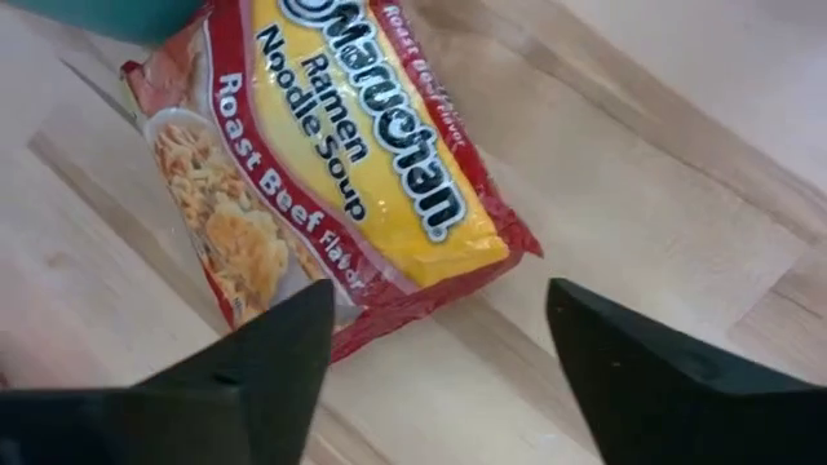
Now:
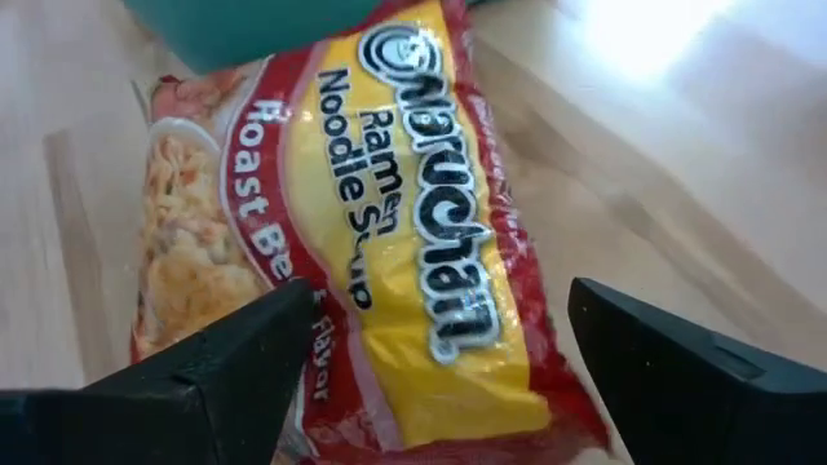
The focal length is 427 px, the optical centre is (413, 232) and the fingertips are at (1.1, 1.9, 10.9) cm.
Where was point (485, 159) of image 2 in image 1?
[410, 70]
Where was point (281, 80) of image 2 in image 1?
[230, 52]
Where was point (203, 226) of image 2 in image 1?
[230, 185]
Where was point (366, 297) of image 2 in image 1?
[360, 210]
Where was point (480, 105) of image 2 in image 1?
[394, 15]
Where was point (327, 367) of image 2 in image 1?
[349, 266]
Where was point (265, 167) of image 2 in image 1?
[248, 128]
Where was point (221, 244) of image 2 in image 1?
[244, 195]
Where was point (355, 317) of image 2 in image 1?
[352, 227]
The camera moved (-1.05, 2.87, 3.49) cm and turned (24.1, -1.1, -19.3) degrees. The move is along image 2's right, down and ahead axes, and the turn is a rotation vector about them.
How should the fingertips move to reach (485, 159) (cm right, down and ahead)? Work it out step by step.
Same point in image 1: (410, 70)
Lens distortion: small
With the camera's turn undone = (410, 70) rotated by (-24.1, 1.1, 19.3) degrees = (439, 262)
Shift in y = 262 - 159 = 103 px
Pixels from centre = 262 - 232 = 30 px
Depth = (focal length * move down - pixels from centre * move ahead) / shift = (427 * 2.87 - 30 * 3.49) / 103 = (1225.49 - 104.7) / 103 = 1120.79 / 103 = 10.9 cm
Right of the camera = (x - centre x) * depth / focal length = (485 - 413) * 10.9 / 427 = 1.8 cm
Down from the camera = (y - centre y) * depth / focal length = (159 - 232) * 10.9 / 427 = -1.9 cm
Offset = (right, down, depth) - fingertips = (1.8, -1.9, 10.9) - (1.1, 1.9, 10.9) = (0.7, -3.8, 0.0) cm
Between the fingers? no
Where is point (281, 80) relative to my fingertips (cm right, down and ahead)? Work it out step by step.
Same point in image 1: (230, 52)
Lens distortion: small
With the camera's turn undone = (230, 52) rotated by (-24.1, 1.1, 19.3) degrees = (291, 196)
Shift in y = 196 - 80 = 116 px
Pixels from centre = 196 - 232 = -36 px
Depth = (focal length * move down - pixels from centre * move ahead) / shift = (427 * 2.87 - (-36) * 3.49) / 116 = (1225.49 - (-125.64)) / 116 = 1351.13 / 116 = 11.6 cm
Right of the camera = (x - centre x) * depth / focal length = (281 - 413) * 11.6 / 427 = -3.6 cm
Down from the camera = (y - centre y) * depth / focal length = (80 - 232) * 11.6 / 427 = -4.1 cm
Offset = (right, down, depth) - fingertips = (-3.6, -4.1, 11.6) - (1.1, 1.9, 10.9) = (-4.7, -6.0, 0.7) cm
Between the fingers? no
